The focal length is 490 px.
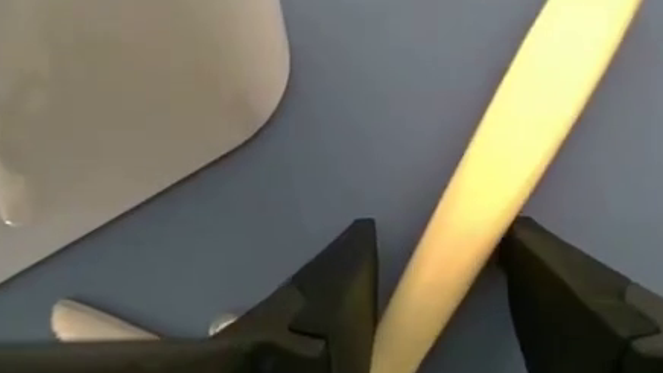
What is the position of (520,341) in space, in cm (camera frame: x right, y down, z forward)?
(3.6, 2.9, 9.1)

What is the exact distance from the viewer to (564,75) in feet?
0.291

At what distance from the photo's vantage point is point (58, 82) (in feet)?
0.232

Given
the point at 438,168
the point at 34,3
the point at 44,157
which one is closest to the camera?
the point at 34,3

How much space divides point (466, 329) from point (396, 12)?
72 mm

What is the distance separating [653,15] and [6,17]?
0.397ft

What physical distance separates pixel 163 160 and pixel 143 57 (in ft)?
0.100

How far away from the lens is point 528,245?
0.088m

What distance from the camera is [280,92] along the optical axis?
108 mm

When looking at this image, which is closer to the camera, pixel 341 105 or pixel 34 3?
pixel 34 3

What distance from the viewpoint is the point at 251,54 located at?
90 mm

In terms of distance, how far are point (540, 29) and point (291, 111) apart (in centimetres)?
5.5

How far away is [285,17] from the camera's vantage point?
0.387ft

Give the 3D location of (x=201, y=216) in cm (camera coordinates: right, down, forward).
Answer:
(-2.7, 0.6, 11.0)

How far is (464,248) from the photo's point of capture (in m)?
0.091

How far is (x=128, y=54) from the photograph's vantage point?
7.2 centimetres

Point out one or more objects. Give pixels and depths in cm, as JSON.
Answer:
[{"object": "pale yellow flat-handled utensil", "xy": [502, 157], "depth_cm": 9.1}]

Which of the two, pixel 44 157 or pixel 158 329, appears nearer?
pixel 44 157
